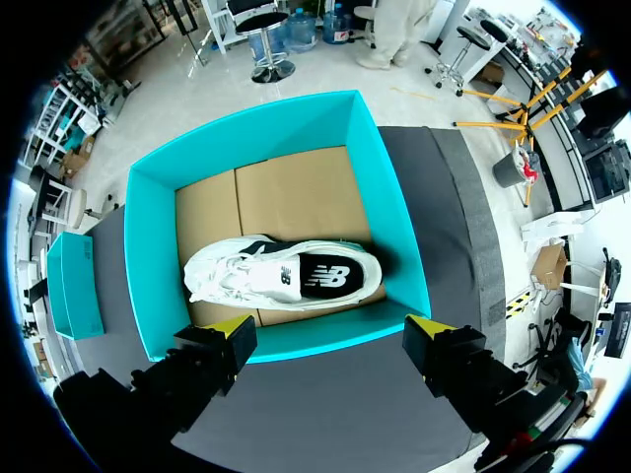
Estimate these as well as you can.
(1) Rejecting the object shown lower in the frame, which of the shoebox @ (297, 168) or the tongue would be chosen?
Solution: The shoebox.
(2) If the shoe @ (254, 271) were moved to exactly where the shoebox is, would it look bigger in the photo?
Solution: No.
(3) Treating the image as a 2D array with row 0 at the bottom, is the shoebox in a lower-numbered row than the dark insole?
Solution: No.
